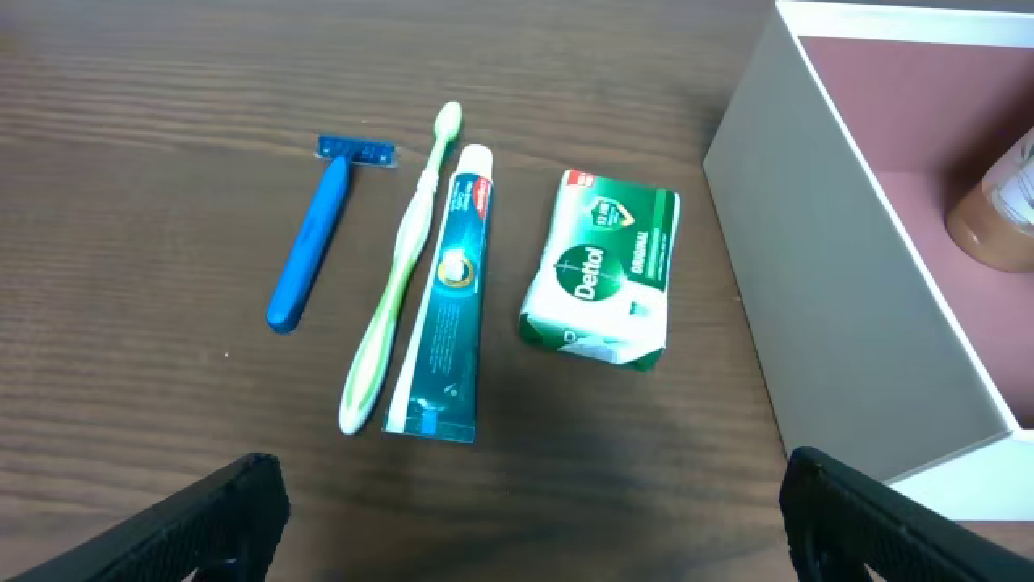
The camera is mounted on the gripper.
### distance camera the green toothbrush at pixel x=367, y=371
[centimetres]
20.4

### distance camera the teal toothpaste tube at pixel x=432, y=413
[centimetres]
19.7

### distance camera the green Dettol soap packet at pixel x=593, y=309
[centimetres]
20.3

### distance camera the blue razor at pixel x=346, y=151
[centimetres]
27.4

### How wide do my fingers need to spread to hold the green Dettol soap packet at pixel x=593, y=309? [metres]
0.051

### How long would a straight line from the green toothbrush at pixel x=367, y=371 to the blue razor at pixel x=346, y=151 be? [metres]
0.129

